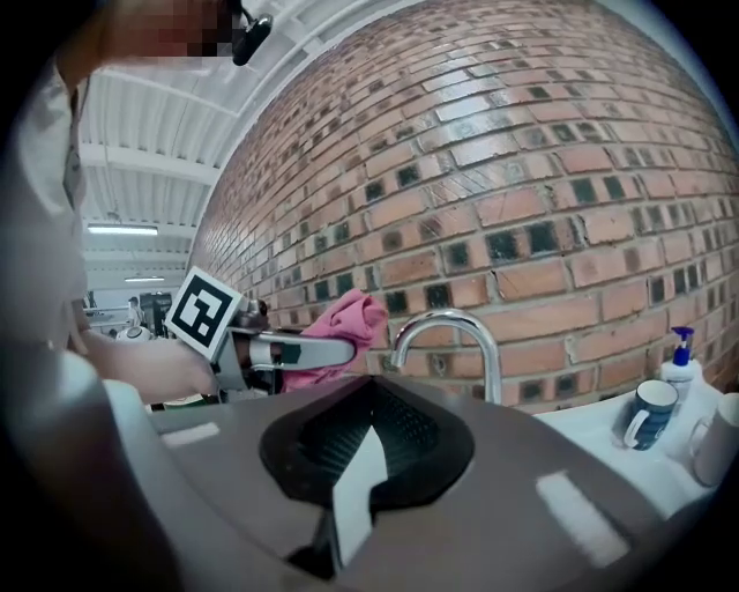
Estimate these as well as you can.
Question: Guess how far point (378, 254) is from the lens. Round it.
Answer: 0.34 m.

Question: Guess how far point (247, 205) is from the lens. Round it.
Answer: 0.70 m.

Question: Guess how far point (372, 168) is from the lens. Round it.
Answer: 0.34 m.

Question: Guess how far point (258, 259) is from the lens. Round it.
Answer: 0.62 m.

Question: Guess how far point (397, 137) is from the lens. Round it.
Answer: 0.30 m.

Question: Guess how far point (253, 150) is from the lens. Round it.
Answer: 0.73 m.

